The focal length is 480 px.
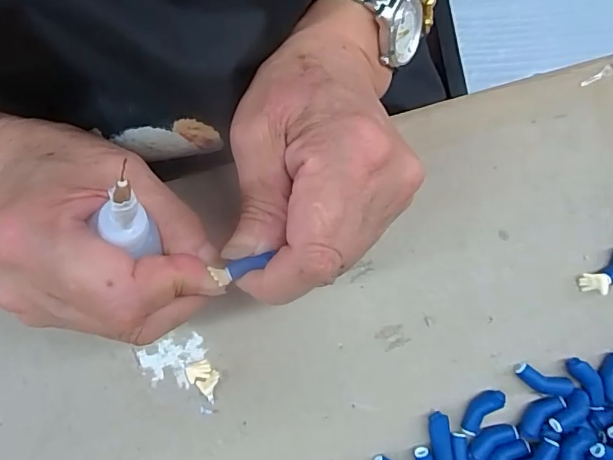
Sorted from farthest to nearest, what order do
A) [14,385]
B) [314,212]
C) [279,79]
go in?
[14,385]
[279,79]
[314,212]

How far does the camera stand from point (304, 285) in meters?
0.17

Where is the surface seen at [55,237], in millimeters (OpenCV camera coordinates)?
(-82, 2, 150)

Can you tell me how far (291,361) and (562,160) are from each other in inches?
6.84

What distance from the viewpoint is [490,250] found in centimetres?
24.5

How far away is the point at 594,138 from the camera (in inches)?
10.41

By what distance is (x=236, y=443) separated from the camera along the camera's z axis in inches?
8.56

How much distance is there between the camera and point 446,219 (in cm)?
24.7

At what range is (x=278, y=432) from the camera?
22.0 centimetres

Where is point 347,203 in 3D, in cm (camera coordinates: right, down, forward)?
(1.3, -0.9, 16.5)

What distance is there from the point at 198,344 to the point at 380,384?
0.09 m

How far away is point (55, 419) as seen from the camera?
21.1cm

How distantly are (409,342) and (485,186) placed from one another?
0.291 ft

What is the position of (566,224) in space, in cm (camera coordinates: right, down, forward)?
(12.9, -0.3, 25.1)

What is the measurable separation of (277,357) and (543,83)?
0.670ft

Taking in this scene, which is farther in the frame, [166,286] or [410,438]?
[410,438]

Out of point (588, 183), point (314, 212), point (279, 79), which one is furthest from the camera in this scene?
point (588, 183)

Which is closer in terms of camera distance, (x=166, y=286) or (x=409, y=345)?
(x=166, y=286)

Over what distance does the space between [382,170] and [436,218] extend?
0.09 meters

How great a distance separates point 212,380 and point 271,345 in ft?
0.11

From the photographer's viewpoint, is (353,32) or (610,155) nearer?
(353,32)

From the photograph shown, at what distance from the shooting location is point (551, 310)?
0.793ft

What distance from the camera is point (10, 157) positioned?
183 mm
